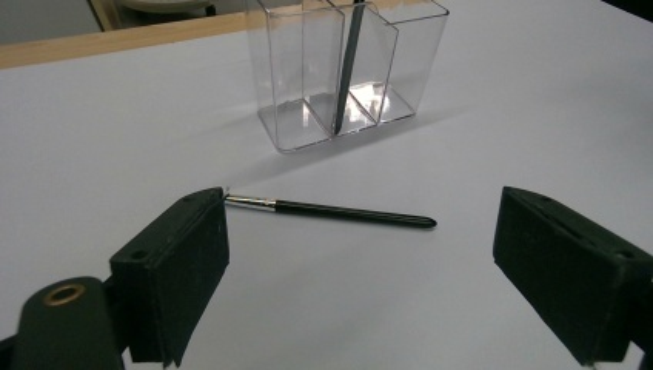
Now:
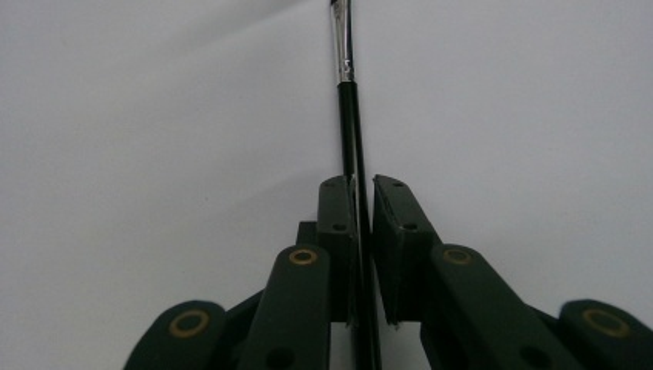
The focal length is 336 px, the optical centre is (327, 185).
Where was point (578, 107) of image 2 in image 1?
[456, 246]
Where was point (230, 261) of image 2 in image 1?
[227, 326]
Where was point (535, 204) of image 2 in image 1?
[426, 304]
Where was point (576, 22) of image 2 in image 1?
[457, 196]
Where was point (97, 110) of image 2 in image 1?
hidden
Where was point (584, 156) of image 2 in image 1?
[458, 277]
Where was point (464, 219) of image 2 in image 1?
[380, 311]
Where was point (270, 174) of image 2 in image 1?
[261, 272]
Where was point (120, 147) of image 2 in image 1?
hidden
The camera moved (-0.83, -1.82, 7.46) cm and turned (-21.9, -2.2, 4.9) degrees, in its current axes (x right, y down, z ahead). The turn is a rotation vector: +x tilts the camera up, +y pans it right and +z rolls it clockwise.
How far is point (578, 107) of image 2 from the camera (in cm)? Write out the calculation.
Match in image 1: (456, 246)
Lens distortion: small
With the camera's turn undone = (456, 246) rotated by (21.9, 2.2, -4.9) degrees = (472, 104)
Parallax in x = 472 - 578 = -106 px
Pixels from centre = 472 - 327 = 145 px
Depth = (focal length · move right - pixels from centre · move ahead) / parallax = (336 · (-0.83) - 145 · 7.46) / (-106) = (-278.88 - 1081.7) / (-106) = -1360.58 / (-106) = 12.8 cm
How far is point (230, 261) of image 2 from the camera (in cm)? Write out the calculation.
Match in image 1: (227, 326)
Lens distortion: small
With the camera's turn undone = (227, 326) rotated by (21.9, 2.2, -4.9) degrees = (255, 196)
Parallax in y = 196 - 261 = -65 px
Pixels from centre = 196 - 185 = 11 px
Depth = (focal length · move down - pixels from centre · move ahead) / parallax = (336 · (-1.82) - 11 · 7.46) / (-65) = (-611.52 - 82.06) / (-65) = -693.58 / (-65) = 10.7 cm
